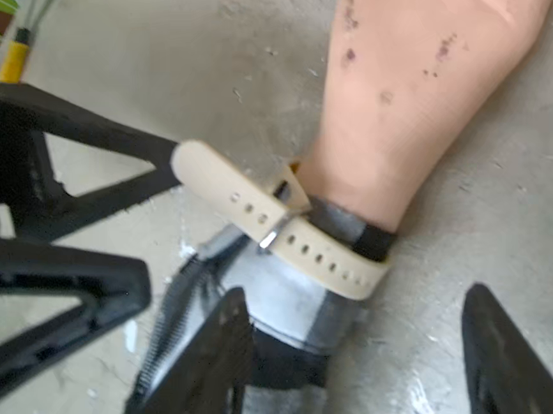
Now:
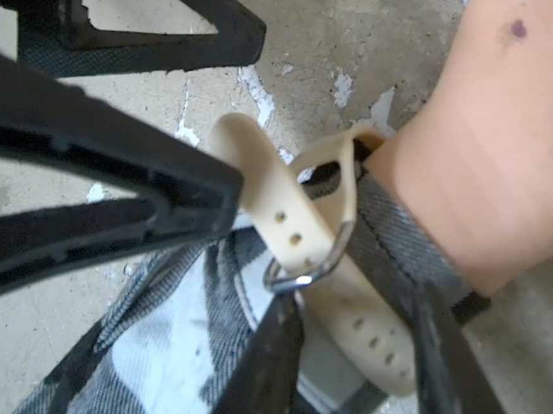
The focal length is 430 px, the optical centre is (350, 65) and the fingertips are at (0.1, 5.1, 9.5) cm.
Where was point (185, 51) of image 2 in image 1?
[133, 189]
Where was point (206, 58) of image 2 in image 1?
[150, 188]
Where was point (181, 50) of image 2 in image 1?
[130, 189]
